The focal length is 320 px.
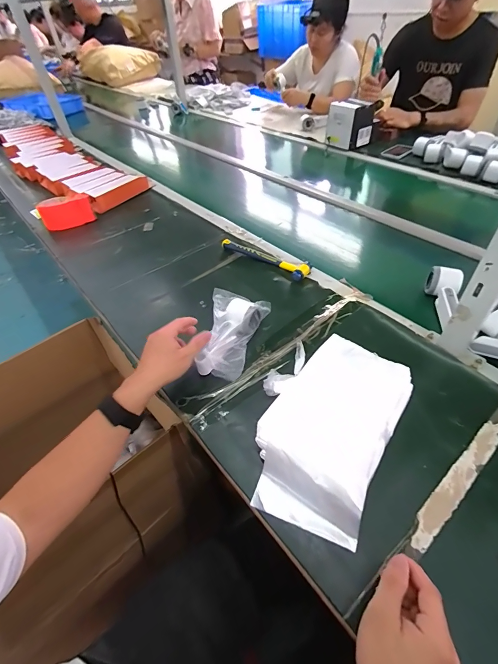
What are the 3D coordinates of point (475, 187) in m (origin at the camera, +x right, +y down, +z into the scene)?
(0.724, -0.463, 1.036)

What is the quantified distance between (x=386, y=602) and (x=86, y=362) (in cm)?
80.7

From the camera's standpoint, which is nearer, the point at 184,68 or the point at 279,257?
the point at 279,257

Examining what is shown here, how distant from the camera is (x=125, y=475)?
58.0cm

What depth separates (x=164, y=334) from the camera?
0.500m

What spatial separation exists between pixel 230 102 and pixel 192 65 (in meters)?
0.780

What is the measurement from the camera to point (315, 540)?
0.390 meters

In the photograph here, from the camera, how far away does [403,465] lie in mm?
449

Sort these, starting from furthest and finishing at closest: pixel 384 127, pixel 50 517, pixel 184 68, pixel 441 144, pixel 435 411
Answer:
pixel 184 68 > pixel 384 127 > pixel 441 144 > pixel 435 411 > pixel 50 517

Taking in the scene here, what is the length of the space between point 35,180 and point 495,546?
161.2 centimetres

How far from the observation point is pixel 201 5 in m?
2.088

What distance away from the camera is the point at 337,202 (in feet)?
3.296

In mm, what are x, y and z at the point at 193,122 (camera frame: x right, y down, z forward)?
(-336, -1262, 1950)

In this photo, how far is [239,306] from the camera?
0.604 meters

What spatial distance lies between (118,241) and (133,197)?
0.271 m

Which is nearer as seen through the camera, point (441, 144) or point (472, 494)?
point (472, 494)

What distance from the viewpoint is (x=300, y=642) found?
530 mm

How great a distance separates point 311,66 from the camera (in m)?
1.699

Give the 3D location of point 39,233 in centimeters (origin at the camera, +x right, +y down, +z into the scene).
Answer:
(-60.6, -28.6, 94.0)

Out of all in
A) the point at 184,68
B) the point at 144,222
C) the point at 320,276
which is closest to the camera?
the point at 320,276

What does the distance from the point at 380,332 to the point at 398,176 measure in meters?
1.372

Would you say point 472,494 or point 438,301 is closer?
point 472,494

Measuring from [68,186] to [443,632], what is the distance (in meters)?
1.318
